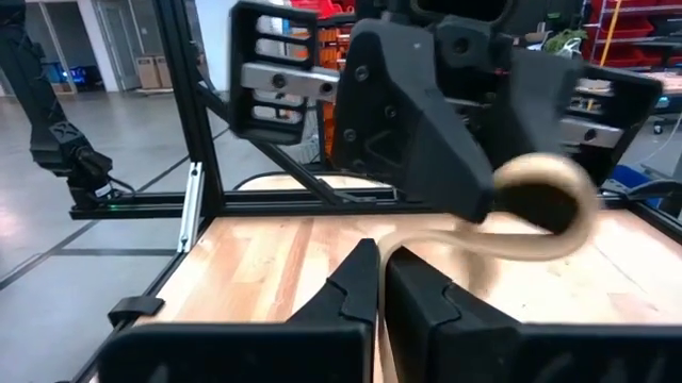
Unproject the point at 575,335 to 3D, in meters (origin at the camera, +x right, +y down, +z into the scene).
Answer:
(0.023, 0.014, 0.034)

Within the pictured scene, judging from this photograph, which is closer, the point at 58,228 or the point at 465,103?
the point at 465,103

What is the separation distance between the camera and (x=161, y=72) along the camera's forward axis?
17.215 ft

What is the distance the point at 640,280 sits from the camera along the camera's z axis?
42.0cm

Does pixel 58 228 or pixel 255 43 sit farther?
pixel 58 228

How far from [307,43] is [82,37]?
618.5cm

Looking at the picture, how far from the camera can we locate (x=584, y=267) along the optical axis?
44.5 centimetres

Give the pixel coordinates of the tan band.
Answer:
(383,279)

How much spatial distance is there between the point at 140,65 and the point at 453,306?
621.0 cm

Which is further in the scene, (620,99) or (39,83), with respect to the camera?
(39,83)

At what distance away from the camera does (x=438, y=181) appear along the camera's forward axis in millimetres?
99

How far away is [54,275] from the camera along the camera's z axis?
6.019 ft

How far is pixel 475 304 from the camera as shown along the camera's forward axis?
0.211ft

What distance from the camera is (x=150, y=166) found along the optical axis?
9.936 ft

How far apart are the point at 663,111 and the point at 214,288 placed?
4.72 m

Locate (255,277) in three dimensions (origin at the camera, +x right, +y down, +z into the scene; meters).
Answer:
(-0.118, 0.113, 0.464)

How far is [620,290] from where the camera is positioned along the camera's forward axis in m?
0.41

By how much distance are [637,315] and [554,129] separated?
0.40 metres
